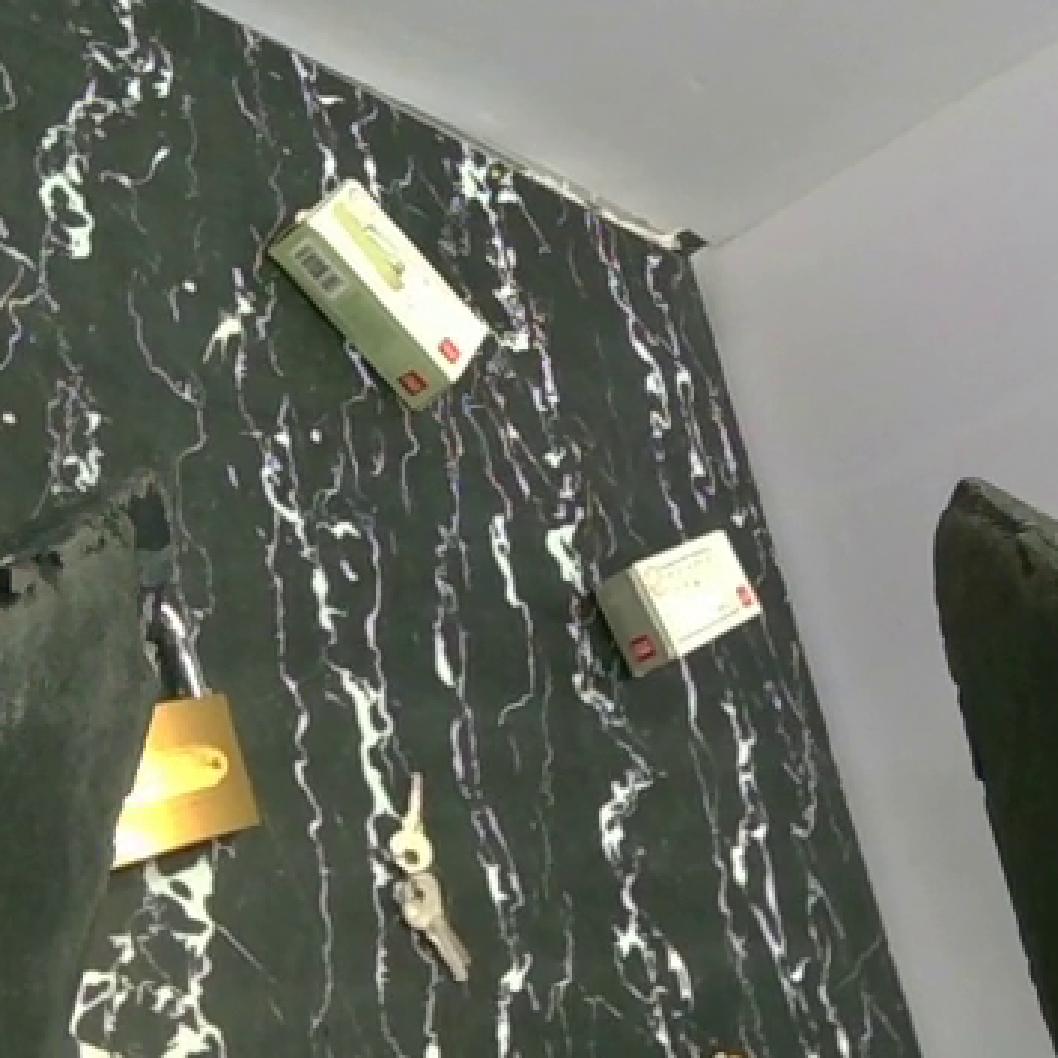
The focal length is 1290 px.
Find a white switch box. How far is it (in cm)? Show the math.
Pixel: (347, 251)
Edges: (308, 211), (457, 374)
Span in the image = √((457 − 308)² + (374 − 211)²) = 221 px
Real span ≈ 11.1 cm
Distance from the camera = focal length × real span / span in the image = 1290 × 11.1 / 221 = 64.8 cm
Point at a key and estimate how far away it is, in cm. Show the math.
Pixel: (424, 907)
Edges: (411, 876), (453, 978)
Span in the image = √((453 − 411)² + (978 − 876)²) = 110 px
Real span ≈ 4.4 cm
Distance from the camera = focal length × real span / span in the image = 1290 × 4.4 / 110 = 51.6 cm
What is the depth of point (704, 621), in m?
0.729
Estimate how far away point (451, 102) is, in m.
0.839
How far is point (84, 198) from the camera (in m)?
0.572
